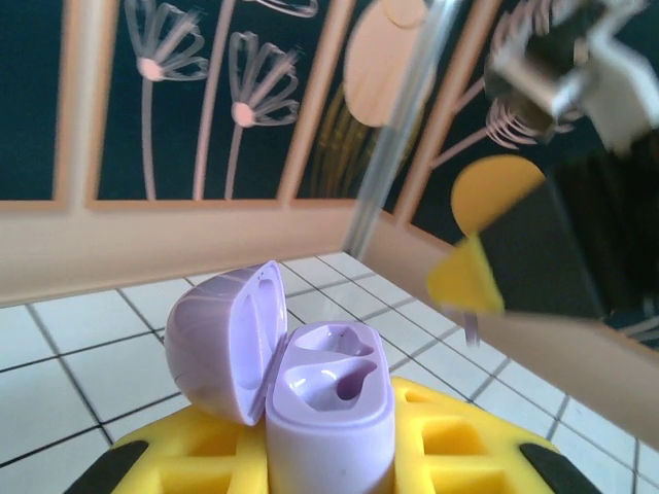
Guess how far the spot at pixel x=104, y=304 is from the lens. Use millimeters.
It's 500 mm away.
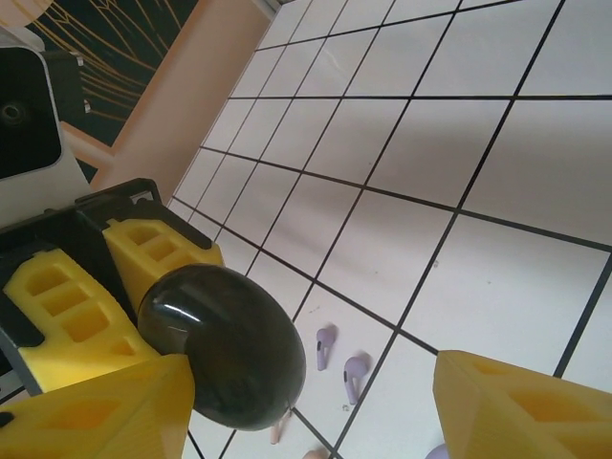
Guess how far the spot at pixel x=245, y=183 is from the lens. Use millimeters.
It's 512 mm away.
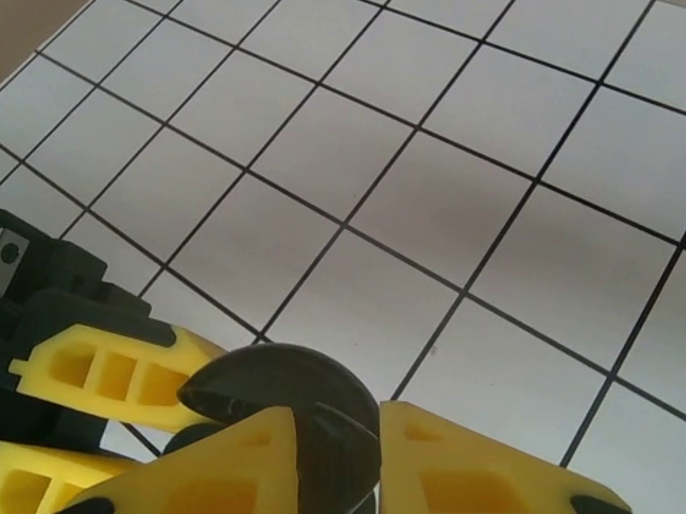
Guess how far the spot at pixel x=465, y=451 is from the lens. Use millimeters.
It's 75 mm away.
